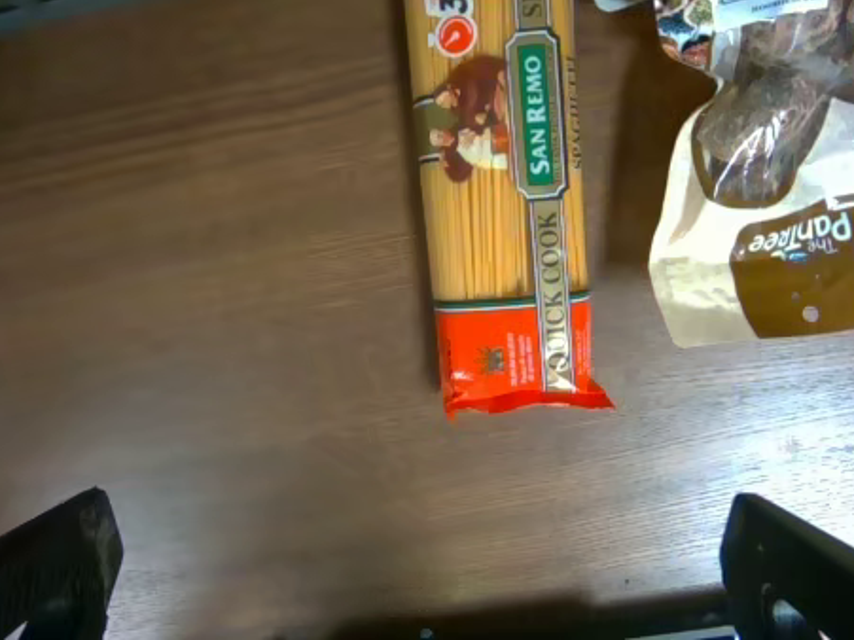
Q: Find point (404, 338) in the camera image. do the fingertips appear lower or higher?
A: lower
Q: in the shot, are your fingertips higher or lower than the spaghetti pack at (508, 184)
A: lower
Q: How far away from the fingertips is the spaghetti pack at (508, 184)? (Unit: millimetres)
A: 233 millimetres
